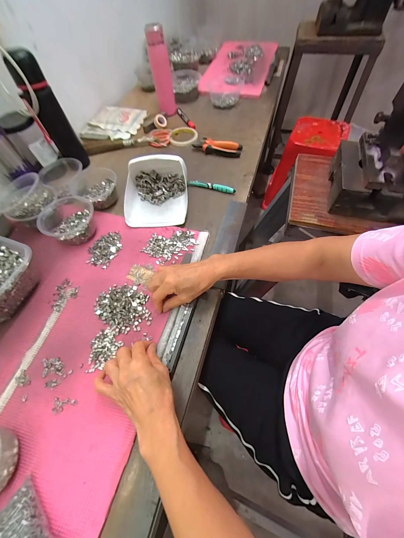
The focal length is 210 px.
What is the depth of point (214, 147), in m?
0.656
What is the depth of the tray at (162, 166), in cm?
53.0
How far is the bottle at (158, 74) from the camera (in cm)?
72.0
